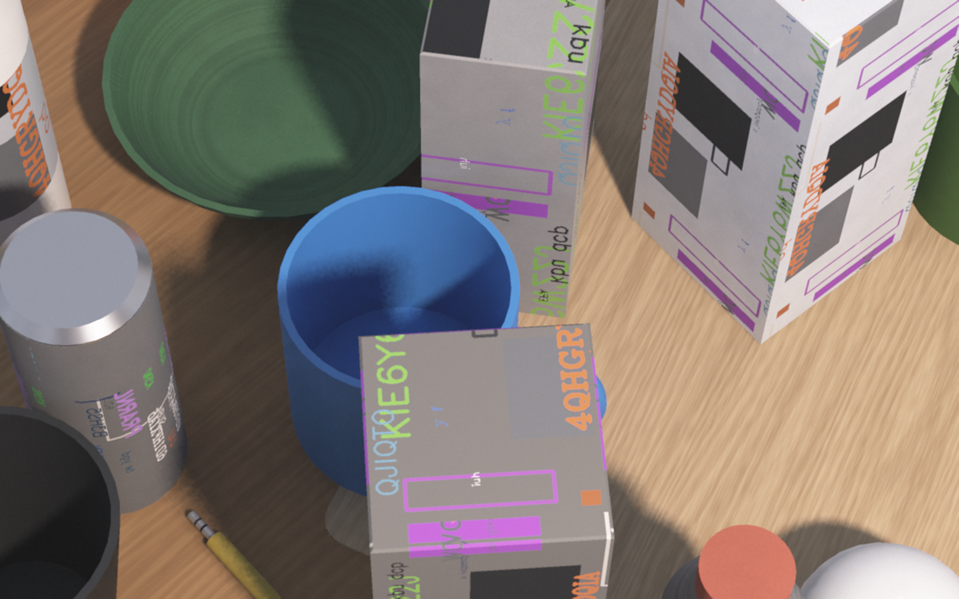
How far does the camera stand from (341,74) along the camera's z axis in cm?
96.8

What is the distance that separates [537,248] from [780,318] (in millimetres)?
102

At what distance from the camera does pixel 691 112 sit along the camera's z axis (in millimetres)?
844

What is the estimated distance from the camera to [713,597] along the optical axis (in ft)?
2.349

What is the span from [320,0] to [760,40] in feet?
0.833

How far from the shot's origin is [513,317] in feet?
2.673

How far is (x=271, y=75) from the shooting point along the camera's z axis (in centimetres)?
96.7

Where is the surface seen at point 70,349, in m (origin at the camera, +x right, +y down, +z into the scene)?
(-0.132, 0.016, 0.757)

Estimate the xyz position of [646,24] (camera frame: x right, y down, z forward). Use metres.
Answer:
(0.070, -0.116, 0.987)

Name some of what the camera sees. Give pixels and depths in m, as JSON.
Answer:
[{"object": "plug", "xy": [234, 561], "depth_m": 0.851}, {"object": "bowl", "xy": [267, 99], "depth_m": 0.961}]

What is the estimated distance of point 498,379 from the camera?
26.51 inches

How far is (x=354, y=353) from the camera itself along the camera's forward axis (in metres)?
0.898

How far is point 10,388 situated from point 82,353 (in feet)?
0.473

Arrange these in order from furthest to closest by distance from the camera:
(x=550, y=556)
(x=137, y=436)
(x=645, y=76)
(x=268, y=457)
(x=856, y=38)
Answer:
(x=645, y=76) > (x=268, y=457) > (x=137, y=436) > (x=856, y=38) > (x=550, y=556)

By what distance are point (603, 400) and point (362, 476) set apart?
95 millimetres

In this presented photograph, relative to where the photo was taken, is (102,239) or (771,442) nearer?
(102,239)

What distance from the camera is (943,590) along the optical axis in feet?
2.581

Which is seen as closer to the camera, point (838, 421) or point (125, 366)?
point (125, 366)
